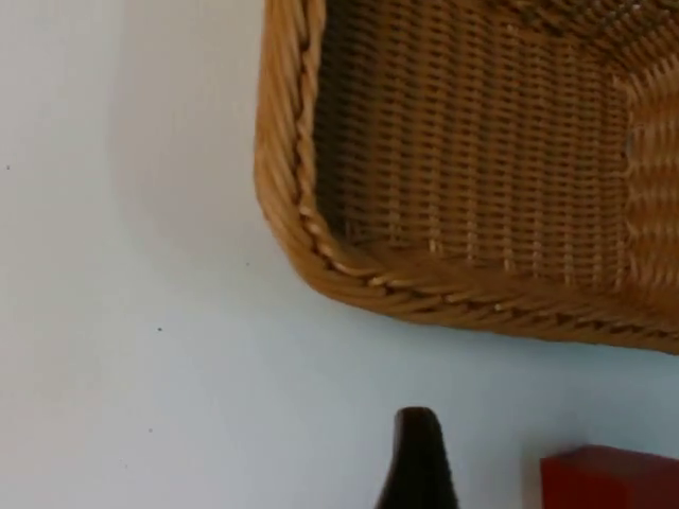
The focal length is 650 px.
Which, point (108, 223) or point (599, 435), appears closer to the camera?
point (108, 223)

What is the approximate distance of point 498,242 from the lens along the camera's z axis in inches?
12.72

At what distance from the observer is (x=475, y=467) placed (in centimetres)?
31.6

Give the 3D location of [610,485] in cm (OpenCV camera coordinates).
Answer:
(12.7, 10.4, 31.1)

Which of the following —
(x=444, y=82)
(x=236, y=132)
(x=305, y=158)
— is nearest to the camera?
(x=305, y=158)

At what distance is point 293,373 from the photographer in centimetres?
26.0

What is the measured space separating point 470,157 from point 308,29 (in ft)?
0.42

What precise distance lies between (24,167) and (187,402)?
0.10 m

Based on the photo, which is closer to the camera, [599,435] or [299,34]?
[299,34]

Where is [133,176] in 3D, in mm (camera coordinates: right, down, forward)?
(-74, -32, 230)

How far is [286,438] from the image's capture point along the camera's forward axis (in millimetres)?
256

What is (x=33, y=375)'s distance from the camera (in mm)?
203

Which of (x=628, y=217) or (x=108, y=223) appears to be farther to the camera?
(x=628, y=217)

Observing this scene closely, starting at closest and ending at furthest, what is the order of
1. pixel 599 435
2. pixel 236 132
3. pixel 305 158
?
pixel 305 158 < pixel 236 132 < pixel 599 435

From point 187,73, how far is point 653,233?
0.27 m

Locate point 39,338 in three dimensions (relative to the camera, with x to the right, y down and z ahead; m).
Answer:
(-0.095, 0.023, 0.206)

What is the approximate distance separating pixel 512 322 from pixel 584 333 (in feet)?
0.14

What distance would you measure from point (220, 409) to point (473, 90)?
0.643 feet

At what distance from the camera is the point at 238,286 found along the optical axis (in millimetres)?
249

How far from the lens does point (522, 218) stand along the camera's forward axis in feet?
1.10

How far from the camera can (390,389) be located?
29.0cm

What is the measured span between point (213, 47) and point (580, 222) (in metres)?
0.22

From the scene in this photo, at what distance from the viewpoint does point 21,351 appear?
202 mm
